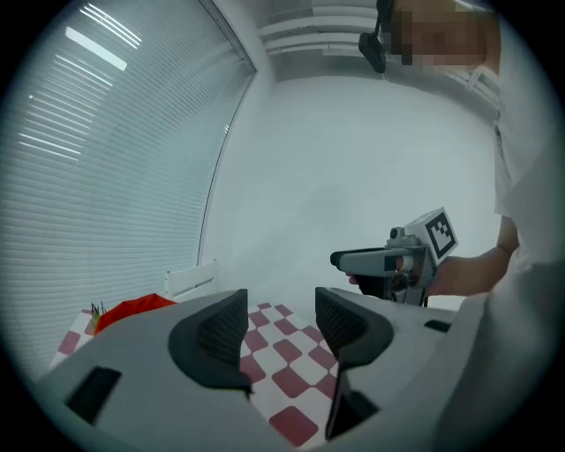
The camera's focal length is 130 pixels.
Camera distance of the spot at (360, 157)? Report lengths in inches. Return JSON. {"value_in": 28.0}
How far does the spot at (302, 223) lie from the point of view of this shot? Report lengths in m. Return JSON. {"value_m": 0.796}
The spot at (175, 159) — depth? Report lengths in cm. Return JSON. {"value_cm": 46.8}
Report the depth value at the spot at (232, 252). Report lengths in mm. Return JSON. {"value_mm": 919}
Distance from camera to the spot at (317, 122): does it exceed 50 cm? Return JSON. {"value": true}
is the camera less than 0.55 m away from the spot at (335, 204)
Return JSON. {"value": false}
